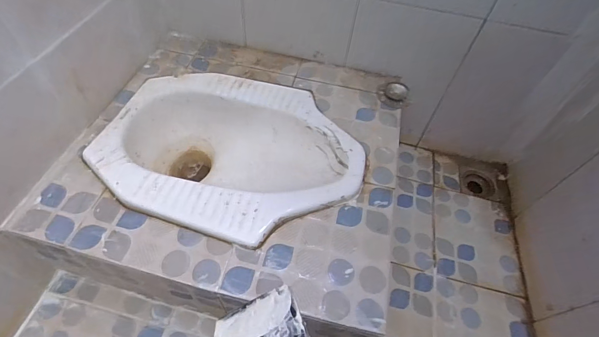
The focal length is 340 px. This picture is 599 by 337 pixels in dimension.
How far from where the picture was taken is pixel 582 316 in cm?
56.9

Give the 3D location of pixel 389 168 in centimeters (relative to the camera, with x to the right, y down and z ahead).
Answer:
(17.2, 0.0, 63.8)

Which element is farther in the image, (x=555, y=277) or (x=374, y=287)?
(x=555, y=277)

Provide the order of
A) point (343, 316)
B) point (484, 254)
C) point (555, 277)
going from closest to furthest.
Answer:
point (343, 316) < point (555, 277) < point (484, 254)

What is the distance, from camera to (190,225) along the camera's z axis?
1.765 feet

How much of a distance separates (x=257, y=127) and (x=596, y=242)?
2.286 ft

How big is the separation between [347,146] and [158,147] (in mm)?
398

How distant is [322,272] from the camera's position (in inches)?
20.27

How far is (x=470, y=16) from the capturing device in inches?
26.59

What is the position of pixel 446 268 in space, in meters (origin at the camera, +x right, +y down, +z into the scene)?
(0.325, 0.221, 0.742)

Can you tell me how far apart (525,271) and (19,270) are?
99.1 centimetres

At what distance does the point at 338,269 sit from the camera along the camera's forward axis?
0.520 meters

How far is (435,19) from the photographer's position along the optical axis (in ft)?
2.389

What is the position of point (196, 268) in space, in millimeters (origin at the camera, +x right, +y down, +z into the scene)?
(-156, 151, 507)

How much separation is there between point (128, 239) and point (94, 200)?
0.098 m

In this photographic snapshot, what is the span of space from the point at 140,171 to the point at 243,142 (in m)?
0.211

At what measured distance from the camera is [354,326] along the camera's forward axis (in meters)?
0.470

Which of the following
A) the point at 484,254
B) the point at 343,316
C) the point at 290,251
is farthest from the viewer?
the point at 484,254

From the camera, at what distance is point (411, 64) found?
0.818 meters

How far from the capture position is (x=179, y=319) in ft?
2.097

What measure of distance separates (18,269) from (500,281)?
0.921 m

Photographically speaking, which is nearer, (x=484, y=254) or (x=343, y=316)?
(x=343, y=316)

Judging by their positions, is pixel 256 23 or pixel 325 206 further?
pixel 256 23
